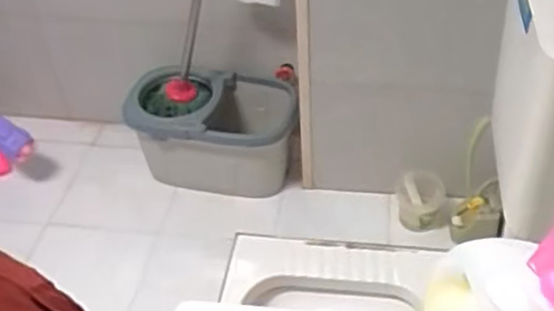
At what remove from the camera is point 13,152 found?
5.541 feet

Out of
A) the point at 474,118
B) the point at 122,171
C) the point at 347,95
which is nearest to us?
the point at 474,118

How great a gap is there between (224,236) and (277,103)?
1.290ft

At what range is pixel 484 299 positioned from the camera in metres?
0.478

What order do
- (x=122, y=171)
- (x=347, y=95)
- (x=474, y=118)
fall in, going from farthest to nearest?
(x=122, y=171) > (x=347, y=95) > (x=474, y=118)

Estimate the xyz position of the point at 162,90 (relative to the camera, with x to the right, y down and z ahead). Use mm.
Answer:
(-294, -171, 1699)

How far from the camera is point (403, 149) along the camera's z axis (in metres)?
1.649

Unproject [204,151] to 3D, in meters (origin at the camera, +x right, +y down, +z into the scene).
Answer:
(-0.180, -0.012, 1.646)

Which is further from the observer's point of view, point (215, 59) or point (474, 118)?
point (215, 59)

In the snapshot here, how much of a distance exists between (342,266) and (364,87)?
0.472 metres

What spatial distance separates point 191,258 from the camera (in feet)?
5.672

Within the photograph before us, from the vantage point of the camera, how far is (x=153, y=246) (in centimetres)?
172.9

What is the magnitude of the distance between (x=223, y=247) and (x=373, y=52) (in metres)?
0.640

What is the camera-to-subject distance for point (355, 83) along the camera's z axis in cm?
162.2

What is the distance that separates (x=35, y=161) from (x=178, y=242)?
0.474 m

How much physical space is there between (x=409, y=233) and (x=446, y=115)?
0.324 metres

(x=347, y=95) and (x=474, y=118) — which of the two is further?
(x=347, y=95)

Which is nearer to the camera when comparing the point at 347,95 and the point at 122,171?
the point at 347,95

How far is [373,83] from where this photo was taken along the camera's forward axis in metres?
1.601

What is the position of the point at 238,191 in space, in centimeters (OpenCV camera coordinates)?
(-10.1, 9.6, 178.2)

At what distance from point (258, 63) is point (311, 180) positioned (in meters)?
0.361

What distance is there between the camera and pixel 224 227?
174.9cm

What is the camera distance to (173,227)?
1.741 m
